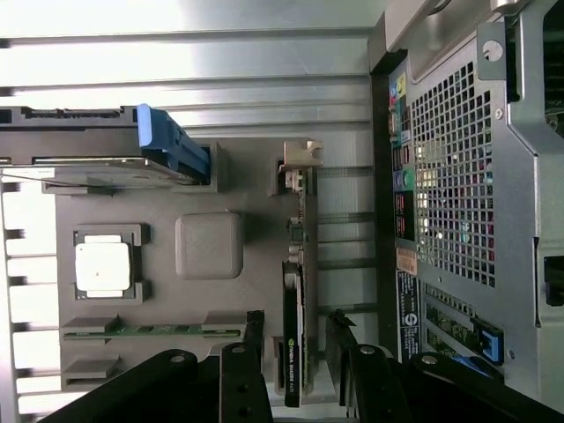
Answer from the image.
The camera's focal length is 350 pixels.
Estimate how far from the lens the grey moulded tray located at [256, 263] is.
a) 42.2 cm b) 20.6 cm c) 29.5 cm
c) 29.5 cm

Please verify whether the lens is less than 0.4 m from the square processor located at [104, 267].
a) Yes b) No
a) Yes

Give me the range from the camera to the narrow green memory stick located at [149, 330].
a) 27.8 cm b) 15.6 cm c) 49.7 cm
a) 27.8 cm

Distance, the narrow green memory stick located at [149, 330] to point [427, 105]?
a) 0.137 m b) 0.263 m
b) 0.263 m

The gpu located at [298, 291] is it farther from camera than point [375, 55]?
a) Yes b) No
b) No

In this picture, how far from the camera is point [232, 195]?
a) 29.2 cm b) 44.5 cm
a) 29.2 cm

